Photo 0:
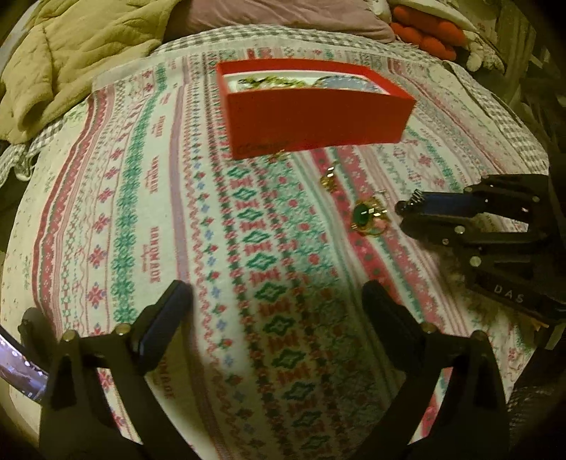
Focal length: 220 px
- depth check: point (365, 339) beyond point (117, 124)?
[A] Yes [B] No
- B
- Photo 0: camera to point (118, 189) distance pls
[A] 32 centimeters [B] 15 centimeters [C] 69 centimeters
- B
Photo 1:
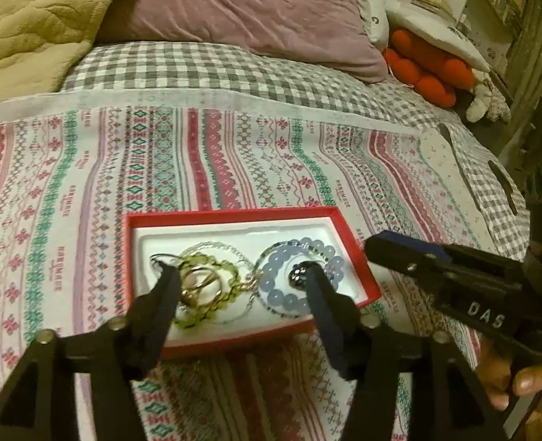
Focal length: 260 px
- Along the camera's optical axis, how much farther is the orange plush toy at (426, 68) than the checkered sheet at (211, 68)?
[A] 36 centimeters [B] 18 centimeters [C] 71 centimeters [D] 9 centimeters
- A
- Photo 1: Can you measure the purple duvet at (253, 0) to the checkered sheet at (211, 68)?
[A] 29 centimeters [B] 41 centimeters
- A
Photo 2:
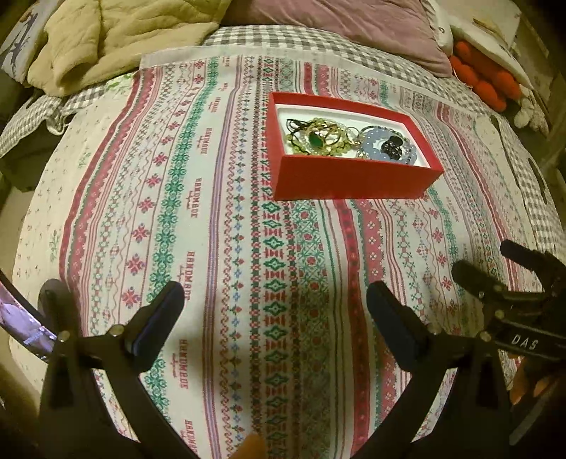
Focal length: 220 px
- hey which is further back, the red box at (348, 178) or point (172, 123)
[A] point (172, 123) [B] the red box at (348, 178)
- A
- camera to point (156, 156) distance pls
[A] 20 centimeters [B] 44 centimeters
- A
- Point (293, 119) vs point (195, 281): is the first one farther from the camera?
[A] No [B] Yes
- B
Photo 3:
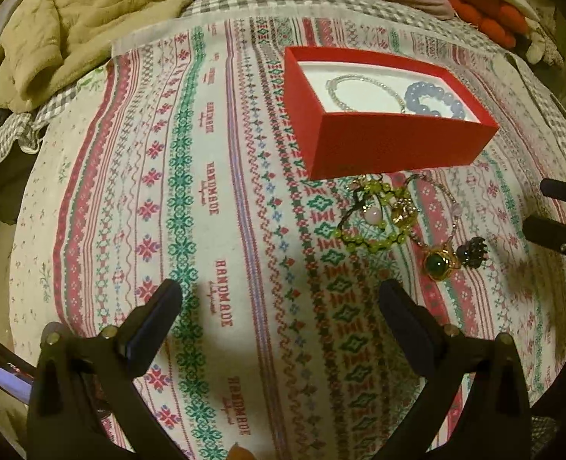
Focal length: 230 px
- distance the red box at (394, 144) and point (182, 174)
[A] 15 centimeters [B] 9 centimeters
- A
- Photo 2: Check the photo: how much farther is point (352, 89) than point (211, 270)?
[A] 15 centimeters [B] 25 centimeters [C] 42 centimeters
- A
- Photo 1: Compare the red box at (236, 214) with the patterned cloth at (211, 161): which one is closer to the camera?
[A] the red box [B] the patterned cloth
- A
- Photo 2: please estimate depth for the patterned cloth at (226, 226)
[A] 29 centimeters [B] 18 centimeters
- B
